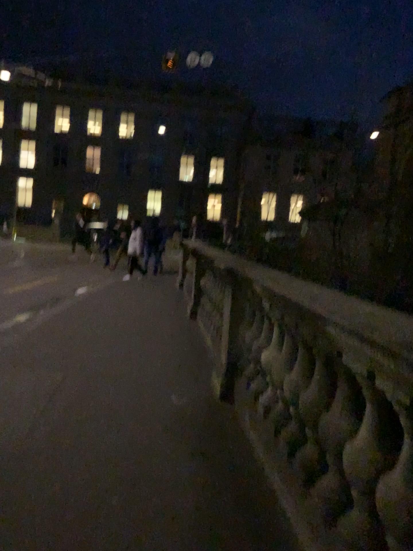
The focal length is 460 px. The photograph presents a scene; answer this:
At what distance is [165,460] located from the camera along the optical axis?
8.96 ft

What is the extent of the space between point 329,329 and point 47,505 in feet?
5.47

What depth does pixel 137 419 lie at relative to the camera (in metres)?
3.32

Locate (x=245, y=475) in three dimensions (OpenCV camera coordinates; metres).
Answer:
(0.22, 1.16, 2.60)

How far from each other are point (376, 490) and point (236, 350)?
224cm

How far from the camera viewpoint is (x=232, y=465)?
2713 mm

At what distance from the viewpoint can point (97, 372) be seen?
4.34 metres

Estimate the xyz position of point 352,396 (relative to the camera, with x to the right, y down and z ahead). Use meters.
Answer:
(0.56, 0.48, 1.75)

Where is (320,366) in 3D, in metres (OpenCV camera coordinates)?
(0.52, 0.44, 2.09)

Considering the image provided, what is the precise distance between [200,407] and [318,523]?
1.86 meters

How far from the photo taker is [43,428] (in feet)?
10.3

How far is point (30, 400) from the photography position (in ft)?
11.9

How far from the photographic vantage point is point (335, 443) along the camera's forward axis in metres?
1.85

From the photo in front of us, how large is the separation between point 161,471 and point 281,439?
71 cm

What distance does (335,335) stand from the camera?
1510 mm

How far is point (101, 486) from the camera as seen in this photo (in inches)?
95.4
